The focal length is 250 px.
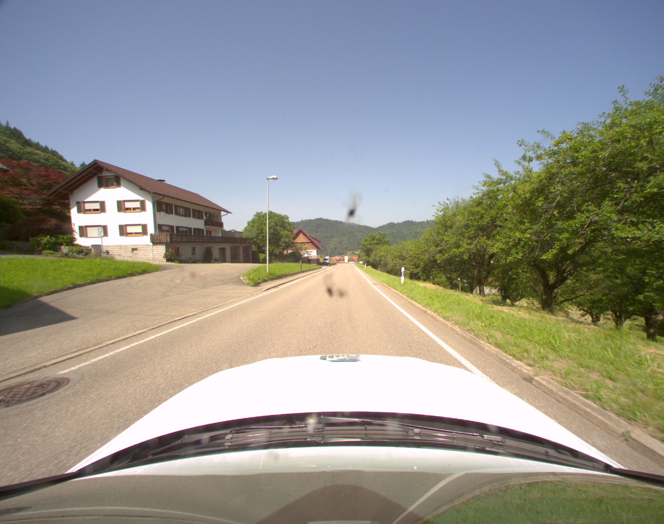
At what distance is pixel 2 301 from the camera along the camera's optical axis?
7719 millimetres

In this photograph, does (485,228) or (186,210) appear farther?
(186,210)

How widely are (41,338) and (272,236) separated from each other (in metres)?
48.0

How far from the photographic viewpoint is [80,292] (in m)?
10.8

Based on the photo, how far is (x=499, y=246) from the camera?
6703mm

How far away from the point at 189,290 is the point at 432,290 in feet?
37.7

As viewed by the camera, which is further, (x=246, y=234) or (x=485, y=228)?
(x=246, y=234)

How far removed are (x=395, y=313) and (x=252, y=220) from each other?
51972 millimetres

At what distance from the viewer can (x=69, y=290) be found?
36.7 ft

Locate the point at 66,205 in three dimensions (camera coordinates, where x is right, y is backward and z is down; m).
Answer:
(-34.19, -31.42, -6.92)

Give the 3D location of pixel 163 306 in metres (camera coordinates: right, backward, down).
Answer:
(-6.17, -8.87, 1.61)

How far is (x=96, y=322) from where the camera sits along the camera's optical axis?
257 inches

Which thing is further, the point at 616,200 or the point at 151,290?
the point at 151,290

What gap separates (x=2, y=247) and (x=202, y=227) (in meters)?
19.9

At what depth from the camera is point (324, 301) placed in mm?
9746

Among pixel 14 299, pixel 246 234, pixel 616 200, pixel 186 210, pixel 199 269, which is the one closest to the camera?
pixel 616 200

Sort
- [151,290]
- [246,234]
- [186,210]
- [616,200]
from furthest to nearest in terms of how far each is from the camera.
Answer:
[246,234], [186,210], [151,290], [616,200]

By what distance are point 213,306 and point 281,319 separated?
152 inches

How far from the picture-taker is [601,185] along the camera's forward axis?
6324 mm

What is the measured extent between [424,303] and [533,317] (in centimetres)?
285

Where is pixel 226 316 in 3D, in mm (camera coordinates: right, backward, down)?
(-3260, -7334, 1643)

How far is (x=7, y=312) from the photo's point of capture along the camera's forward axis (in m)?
7.45

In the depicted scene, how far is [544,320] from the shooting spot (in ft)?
16.7
